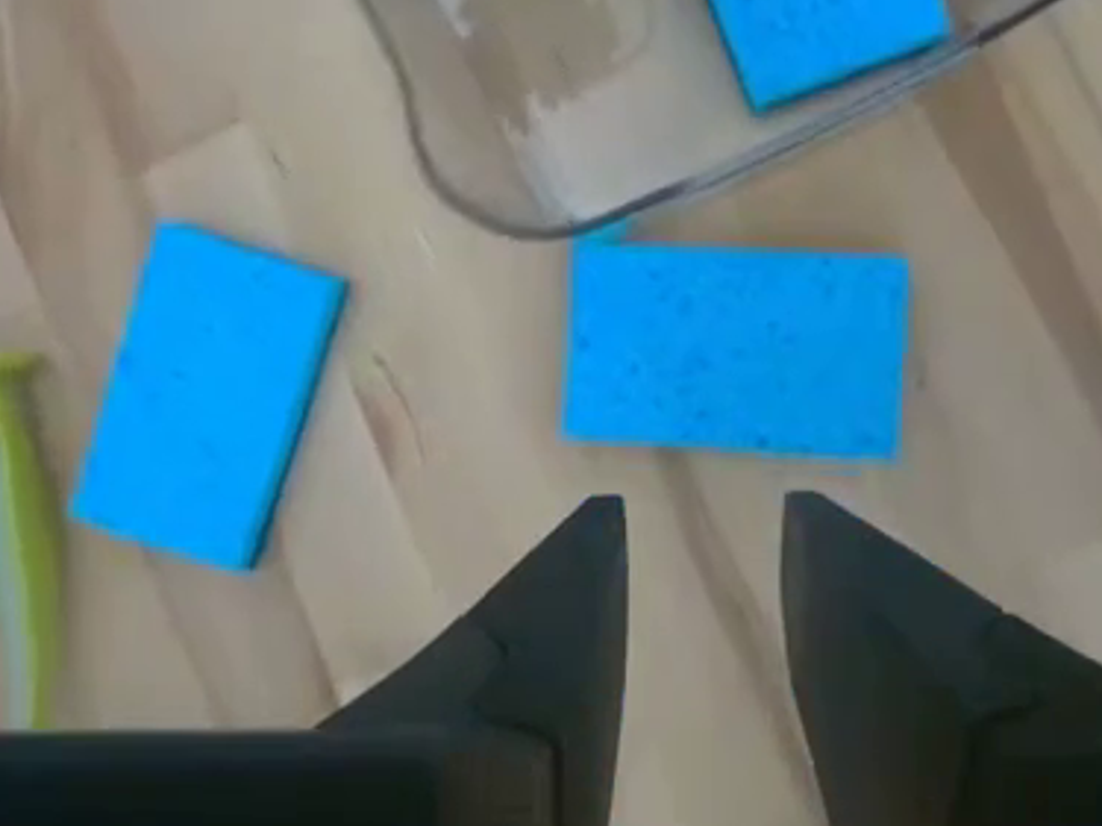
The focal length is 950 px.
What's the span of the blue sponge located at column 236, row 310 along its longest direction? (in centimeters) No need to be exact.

10

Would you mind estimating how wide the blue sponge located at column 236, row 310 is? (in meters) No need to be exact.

0.06

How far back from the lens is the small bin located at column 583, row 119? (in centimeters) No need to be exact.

31

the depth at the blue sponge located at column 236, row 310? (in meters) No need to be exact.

0.31

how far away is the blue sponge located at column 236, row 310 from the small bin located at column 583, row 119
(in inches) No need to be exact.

5

